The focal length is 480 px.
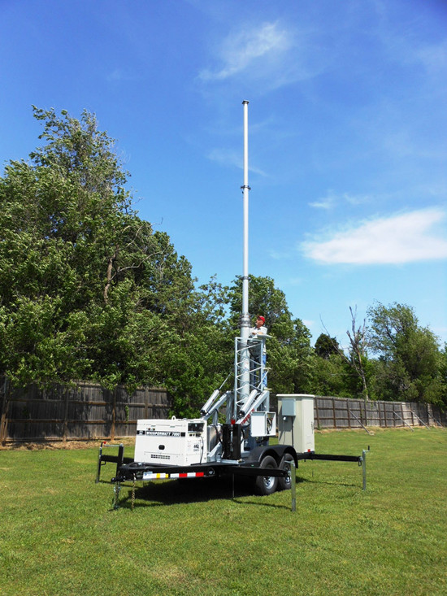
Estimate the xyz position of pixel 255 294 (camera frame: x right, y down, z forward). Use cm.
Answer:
(261, -26, 3912)

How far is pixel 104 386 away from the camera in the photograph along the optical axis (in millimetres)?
20656

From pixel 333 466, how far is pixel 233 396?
18.6ft

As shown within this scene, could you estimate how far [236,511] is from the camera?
8.70 m

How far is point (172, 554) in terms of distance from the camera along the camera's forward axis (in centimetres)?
618

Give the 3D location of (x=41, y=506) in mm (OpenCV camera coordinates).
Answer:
(-3289, 3767, 8711)

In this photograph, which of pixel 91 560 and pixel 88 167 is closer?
pixel 91 560

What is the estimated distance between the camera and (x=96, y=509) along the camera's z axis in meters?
8.50

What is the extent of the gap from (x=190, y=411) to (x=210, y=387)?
1.48 meters

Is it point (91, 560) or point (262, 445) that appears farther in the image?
point (262, 445)

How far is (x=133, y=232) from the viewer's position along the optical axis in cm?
3166

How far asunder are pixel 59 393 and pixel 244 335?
34.9 ft

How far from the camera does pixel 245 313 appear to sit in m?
12.3

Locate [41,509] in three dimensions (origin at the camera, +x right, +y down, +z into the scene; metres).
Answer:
(-3.20, 3.72, 8.47)

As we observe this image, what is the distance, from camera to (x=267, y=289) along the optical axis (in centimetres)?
3916

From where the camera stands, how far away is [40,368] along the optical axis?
17469 mm

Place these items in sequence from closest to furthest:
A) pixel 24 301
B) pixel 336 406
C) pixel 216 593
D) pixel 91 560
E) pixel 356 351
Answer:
pixel 216 593 < pixel 91 560 < pixel 24 301 < pixel 336 406 < pixel 356 351

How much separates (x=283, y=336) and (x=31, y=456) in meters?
23.4

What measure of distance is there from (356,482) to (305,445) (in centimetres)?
150

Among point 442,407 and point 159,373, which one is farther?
point 442,407

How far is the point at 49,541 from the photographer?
662 centimetres

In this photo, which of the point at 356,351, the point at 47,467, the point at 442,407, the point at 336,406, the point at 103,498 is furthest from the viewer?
the point at 442,407

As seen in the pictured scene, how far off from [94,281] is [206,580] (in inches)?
711
